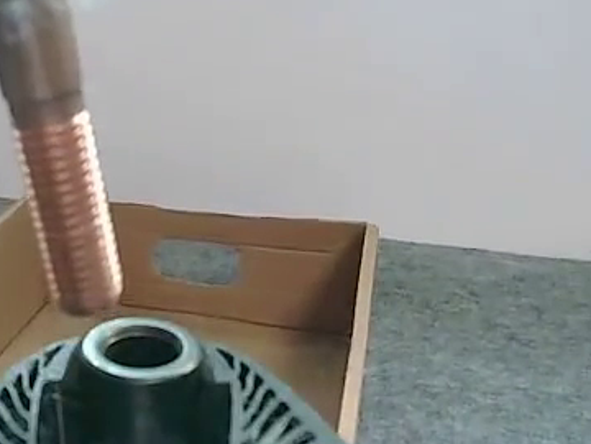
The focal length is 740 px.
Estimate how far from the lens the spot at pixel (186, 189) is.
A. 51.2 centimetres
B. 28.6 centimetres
A
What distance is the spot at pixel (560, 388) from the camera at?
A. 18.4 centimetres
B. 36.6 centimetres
B
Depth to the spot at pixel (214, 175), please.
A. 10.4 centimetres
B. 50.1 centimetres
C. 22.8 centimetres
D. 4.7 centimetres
B
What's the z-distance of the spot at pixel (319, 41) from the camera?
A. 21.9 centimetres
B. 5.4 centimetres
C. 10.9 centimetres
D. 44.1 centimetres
D
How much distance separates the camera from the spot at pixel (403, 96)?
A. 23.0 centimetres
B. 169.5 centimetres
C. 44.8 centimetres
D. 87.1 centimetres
C
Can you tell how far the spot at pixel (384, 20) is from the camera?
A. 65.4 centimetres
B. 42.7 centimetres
B
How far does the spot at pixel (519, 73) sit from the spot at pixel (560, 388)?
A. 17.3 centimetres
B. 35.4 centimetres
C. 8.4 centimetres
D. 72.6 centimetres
A
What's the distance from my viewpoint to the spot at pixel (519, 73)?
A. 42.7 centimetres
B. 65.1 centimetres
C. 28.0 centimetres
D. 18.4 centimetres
A
